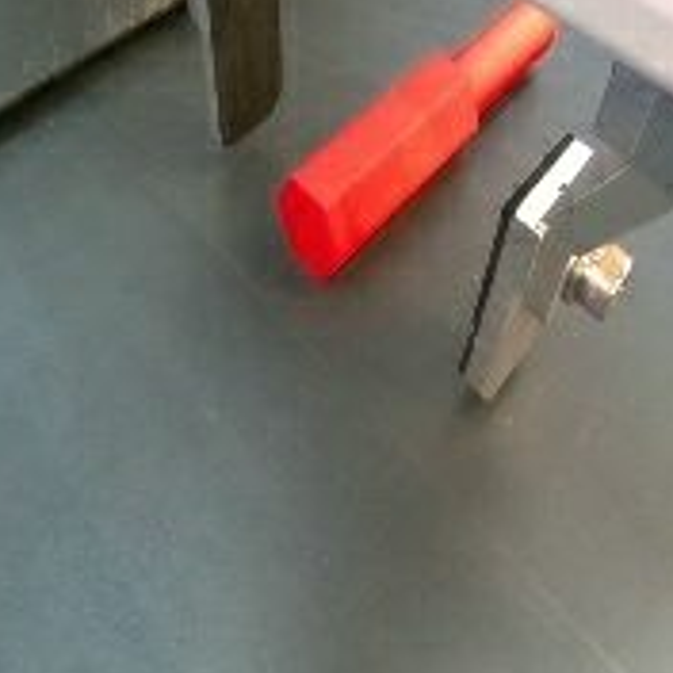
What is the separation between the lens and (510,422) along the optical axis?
133 millimetres

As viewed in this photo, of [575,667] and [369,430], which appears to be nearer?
[575,667]

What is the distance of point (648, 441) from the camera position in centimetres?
13.2

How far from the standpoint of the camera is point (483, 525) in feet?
0.40

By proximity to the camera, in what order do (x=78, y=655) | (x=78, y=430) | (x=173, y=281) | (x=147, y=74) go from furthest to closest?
(x=147, y=74) → (x=173, y=281) → (x=78, y=430) → (x=78, y=655)

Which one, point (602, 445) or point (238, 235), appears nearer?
point (602, 445)

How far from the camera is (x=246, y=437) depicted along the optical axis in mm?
130

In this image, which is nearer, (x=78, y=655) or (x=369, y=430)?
(x=78, y=655)

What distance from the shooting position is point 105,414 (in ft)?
0.43

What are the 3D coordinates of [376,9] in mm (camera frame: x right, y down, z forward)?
(14, -85, 209)

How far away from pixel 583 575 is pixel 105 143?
0.15 meters

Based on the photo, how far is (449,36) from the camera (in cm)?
20.2

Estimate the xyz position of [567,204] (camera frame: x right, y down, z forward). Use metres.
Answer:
(0.039, -0.017, 0.103)

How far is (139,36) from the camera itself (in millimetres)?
200

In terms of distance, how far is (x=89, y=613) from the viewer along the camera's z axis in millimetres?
112

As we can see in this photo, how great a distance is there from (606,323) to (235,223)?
96 mm

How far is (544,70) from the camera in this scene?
195 mm

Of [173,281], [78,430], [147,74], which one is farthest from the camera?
[147,74]

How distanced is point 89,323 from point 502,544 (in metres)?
0.10

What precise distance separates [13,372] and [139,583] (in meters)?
0.05

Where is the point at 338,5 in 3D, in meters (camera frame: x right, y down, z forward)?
(0.001, -0.087, 0.210)

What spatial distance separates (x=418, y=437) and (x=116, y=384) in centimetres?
6.9

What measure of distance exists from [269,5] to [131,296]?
67 millimetres
